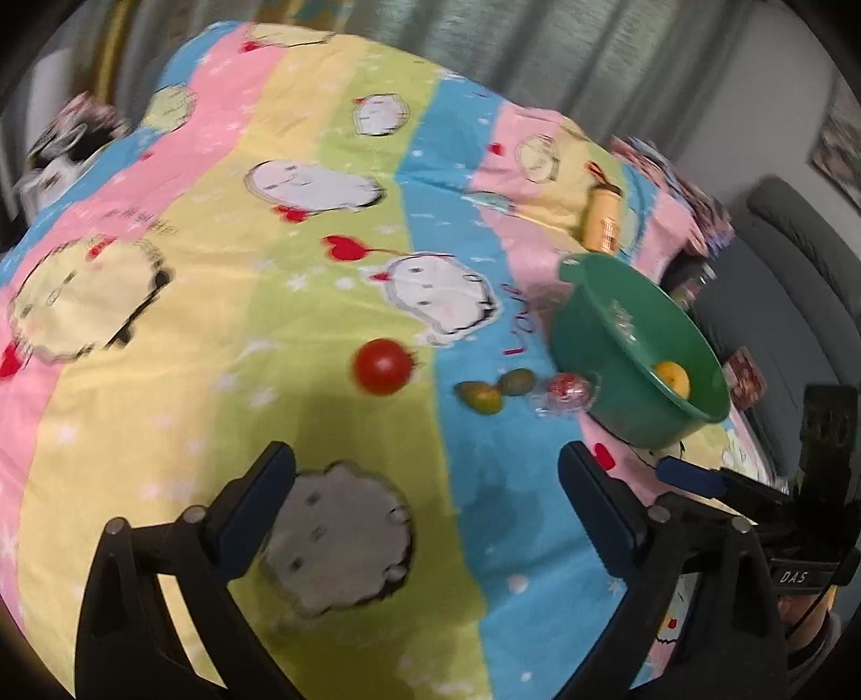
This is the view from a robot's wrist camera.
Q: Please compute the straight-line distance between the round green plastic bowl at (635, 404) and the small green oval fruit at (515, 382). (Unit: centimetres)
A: Around 9.2 cm.
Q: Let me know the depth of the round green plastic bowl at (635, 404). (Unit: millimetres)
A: Around 203 mm.
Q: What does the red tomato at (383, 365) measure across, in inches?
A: Around 1.3 in.
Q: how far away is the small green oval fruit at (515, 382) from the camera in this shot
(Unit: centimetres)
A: Around 22.3 cm.
